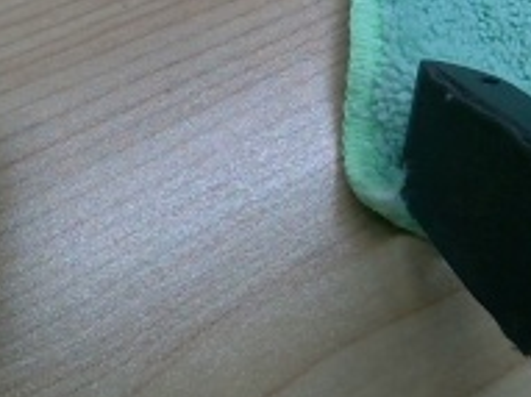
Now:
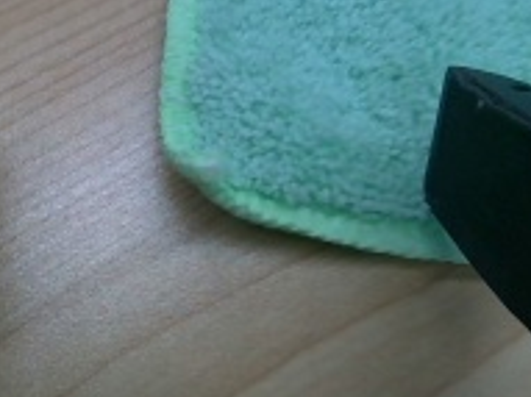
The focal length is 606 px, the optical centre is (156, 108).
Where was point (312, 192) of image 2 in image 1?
hidden
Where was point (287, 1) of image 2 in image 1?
[470, 14]
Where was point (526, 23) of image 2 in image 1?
out of view
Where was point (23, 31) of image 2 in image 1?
[206, 22]
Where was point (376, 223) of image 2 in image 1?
out of view
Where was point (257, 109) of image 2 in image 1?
hidden
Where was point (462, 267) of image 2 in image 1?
out of view
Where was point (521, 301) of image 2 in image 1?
on the gripper
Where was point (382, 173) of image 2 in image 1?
out of view
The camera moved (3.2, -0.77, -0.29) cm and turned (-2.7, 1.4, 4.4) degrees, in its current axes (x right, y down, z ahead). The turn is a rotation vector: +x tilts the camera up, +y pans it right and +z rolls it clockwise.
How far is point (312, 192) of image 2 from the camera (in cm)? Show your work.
Match in image 1: hidden, so can't triangulate
Depth by eye ≈ 10.9 cm
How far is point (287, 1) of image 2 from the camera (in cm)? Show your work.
Match in image 1: (470, 14)
Lens distortion: small
With the camera's turn undone = (470, 14) rotated by (2.7, -1.4, -4.4) degrees = (445, -37)
Parallax in x = 445 - 287 = 158 px
Pixels from centre = 445 - 156 = 289 px
Depth = (focal length × move right - pixels from centre × move ahead) / parallax = (606 × 3.2 - 289 × (-0.29)) / 158 = (1939.2 - (-83.81)) / 158 = 2023.01 / 158 = 12.8 cm
